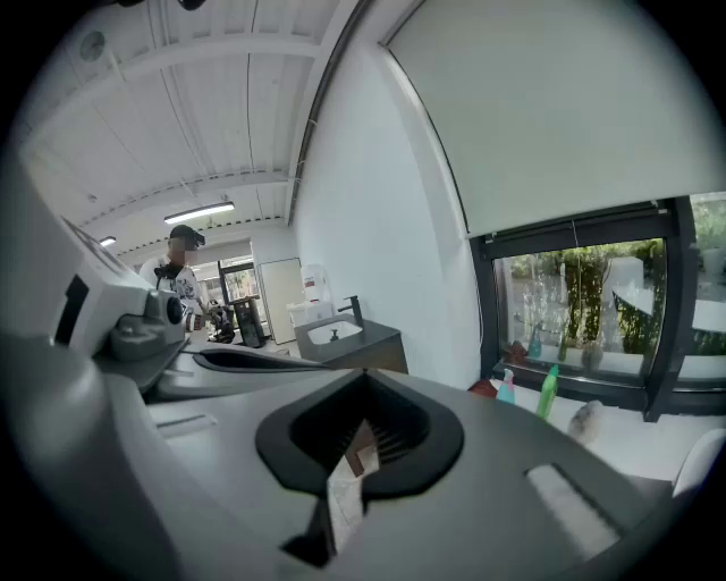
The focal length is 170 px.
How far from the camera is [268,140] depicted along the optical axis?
151.8 cm

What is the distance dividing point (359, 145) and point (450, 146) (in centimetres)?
52.2

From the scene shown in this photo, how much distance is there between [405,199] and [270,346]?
11.915 ft

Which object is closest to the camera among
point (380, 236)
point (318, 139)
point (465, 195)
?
point (465, 195)

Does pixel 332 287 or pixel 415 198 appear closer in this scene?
pixel 415 198

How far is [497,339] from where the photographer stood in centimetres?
70.0

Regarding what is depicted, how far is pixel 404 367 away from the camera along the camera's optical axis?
2.764 feet

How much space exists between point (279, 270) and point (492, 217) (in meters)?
3.718

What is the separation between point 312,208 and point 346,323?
1469mm

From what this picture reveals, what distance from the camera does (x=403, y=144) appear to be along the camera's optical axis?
55.5 centimetres

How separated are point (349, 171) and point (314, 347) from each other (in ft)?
3.515

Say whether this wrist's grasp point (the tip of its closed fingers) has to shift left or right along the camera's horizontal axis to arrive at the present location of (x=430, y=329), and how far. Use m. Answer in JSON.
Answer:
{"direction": "right", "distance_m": 0.272}

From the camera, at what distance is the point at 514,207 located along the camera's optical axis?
1.383ft

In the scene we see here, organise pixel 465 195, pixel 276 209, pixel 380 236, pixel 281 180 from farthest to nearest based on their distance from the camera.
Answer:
pixel 276 209 > pixel 281 180 > pixel 380 236 > pixel 465 195

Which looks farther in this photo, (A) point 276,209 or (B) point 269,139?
(A) point 276,209

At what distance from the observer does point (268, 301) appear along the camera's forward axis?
3280 mm

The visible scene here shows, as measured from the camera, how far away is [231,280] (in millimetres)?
3413

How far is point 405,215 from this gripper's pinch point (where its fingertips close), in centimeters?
66.4

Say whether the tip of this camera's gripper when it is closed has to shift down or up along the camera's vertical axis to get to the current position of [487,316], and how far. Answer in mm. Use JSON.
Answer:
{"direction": "down", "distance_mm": 75}

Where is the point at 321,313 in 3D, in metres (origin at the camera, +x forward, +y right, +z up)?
(1.823, -0.474, -0.292)

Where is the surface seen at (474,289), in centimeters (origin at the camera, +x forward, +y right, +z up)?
(64.7, 46.2, -1.2)

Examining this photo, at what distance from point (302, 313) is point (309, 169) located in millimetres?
1759

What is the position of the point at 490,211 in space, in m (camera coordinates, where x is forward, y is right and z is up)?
(0.501, 0.449, 0.270)

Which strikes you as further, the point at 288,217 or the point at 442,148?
the point at 288,217

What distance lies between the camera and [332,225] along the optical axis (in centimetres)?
138.0

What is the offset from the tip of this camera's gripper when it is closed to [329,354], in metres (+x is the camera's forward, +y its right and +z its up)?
(0.636, -0.155, -0.256)

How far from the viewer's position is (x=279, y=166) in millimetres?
2076
